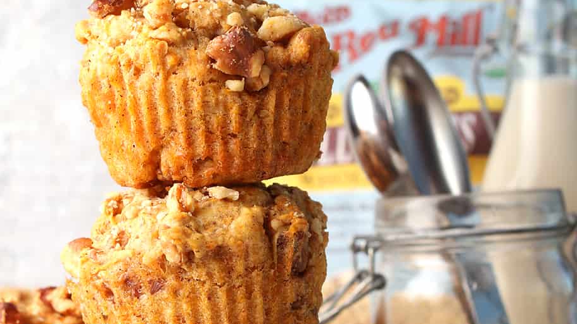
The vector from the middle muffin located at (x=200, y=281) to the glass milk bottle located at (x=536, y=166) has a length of 24.9cm.
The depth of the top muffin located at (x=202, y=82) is 40.7cm.
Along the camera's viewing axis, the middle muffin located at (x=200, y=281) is 41.1cm out.
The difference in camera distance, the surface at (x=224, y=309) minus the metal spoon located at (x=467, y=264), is -13.3cm.
